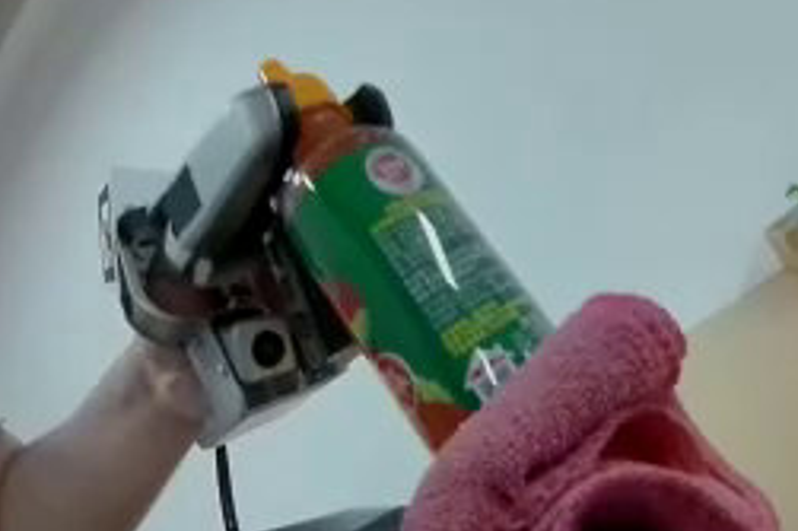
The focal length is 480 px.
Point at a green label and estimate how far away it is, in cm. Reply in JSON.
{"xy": [443, 319], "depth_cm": 12.6}
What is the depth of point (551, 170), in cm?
90.5
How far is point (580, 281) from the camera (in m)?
0.918
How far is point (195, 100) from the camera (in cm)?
108.0
